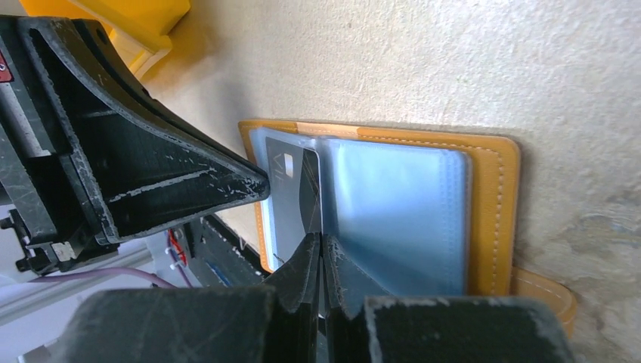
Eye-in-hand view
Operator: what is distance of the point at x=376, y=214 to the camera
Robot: approx. 133 millimeters
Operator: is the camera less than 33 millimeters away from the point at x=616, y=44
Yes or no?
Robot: no
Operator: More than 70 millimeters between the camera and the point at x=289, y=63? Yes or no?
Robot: yes
